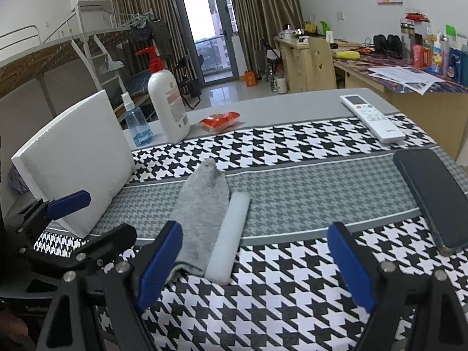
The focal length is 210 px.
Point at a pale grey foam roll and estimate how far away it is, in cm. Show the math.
Position in the image: (228, 235)
Edges: (218, 233), (240, 241)
Apparent size = sqrt((240 - 218)^2 + (241 - 233)^2) = 23 px
Actual size: about 2.3 cm
Distance from the camera = focal length * actual size / apparent size = 210 * 2.3 / 23 = 21.0 cm
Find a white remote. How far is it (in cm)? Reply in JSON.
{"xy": [371, 118], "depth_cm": 30.7}
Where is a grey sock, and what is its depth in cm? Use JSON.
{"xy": [199, 211], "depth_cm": 22.8}
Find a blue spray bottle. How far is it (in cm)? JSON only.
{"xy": [136, 122], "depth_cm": 40.3}
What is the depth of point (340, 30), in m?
1.71
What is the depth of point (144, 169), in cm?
34.7
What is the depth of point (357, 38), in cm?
144.4
